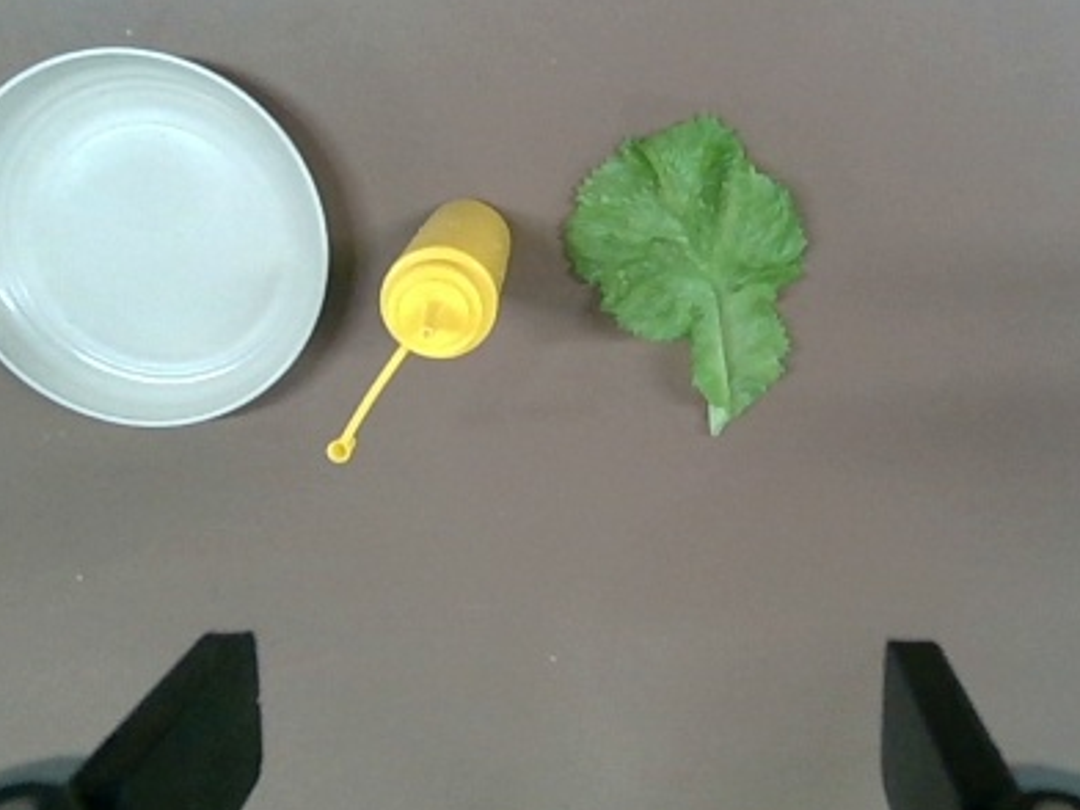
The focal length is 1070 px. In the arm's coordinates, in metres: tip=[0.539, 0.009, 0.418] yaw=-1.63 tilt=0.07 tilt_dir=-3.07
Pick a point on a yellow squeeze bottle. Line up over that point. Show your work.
Yellow squeeze bottle: at (444, 285)
Going straight down, the gripper lands at: (615, 250)
Error right in the image: about -0.067 m
Error up in the image: about 0.007 m (measured parallel to the ground, though from here the point appears below the landing spot)
Image right, in the arm's axes = (cos(yaw), sin(yaw)) = (cos(-1.63), sin(-1.63)) = (-0.059, -0.998)
Image up, in the arm's axes = (-sin(yaw), cos(yaw)) = (0.998, -0.059)
Move = error right * image right + error up * image up = -0.067 * (-0.059, -0.998) + 0.007 * (0.998, -0.059) = (0.011, 0.066) m
Target = tip + move = (0.539, 0.009) + (0.011, 0.066) = (0.550, 0.075) m
Length of the move = sqrt(0.011^2 + 0.066^2) = 0.067 m
Lined up already (within 0.02 m)? 0.067 >= 0.02, so no
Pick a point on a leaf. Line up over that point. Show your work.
Leaf: at (684, 232)
Going straight down, the gripper lands at: (615, 250)
Error right in the image: about 0.036 m
Error up in the image: about 0.009 m
Image right, in the arm's axes = (cos(yaw), sin(yaw)) = (cos(-1.63), sin(-1.63)) = (-0.059, -0.998)
Image up, in the arm's axes = (-sin(yaw), cos(yaw)) = (0.998, -0.059)
Move = error right * image right + error up * image up = 0.036 * (-0.059, -0.998) + 0.009 * (0.998, -0.059) = (0.007, -0.036) m
Target = tip + move = (0.539, 0.009) + (0.007, -0.036) = (0.546, -0.027) m
Length of the move = sqrt(0.007^2 + (-0.036)^2) = 0.037 m
Lined up already (within 0.02 m)? 0.037 >= 0.02, so no
